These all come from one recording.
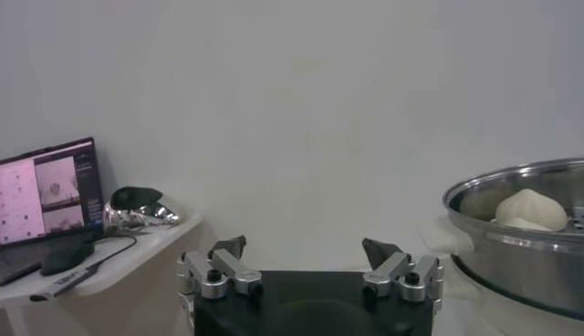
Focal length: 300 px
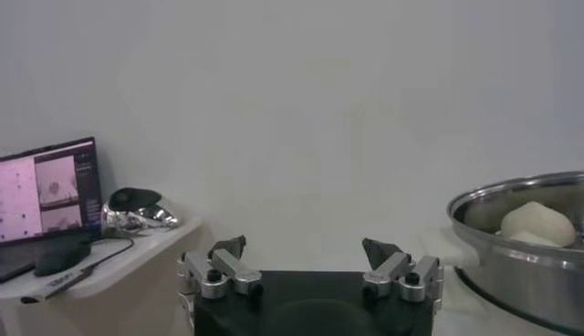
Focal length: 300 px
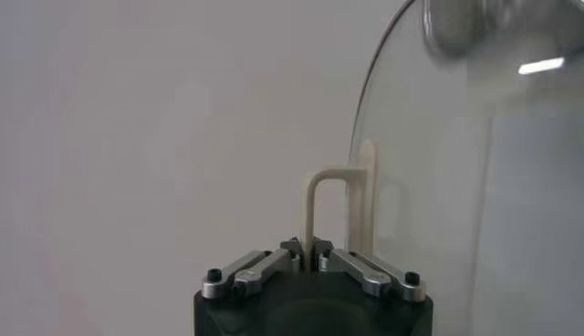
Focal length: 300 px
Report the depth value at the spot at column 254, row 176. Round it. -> It's 24 in away.
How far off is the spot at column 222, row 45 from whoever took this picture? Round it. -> Estimated at 23 in.
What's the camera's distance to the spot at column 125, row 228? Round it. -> Its depth is about 26 in.
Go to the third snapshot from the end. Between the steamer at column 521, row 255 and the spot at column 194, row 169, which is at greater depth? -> The spot at column 194, row 169 is the farther one.
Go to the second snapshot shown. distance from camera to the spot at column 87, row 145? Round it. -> Looks like 32 in.
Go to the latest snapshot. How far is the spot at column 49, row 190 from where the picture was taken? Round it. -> The camera is 26 in from the spot at column 49, row 190.
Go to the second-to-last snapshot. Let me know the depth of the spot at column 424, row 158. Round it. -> 26 in or so.
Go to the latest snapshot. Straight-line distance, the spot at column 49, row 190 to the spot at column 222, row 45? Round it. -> Around 20 in.
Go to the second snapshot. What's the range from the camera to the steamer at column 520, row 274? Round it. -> About 10 in.
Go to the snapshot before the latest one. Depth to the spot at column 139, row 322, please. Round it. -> That's 33 in.
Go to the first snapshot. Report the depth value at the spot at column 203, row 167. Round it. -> 31 in, roughly.
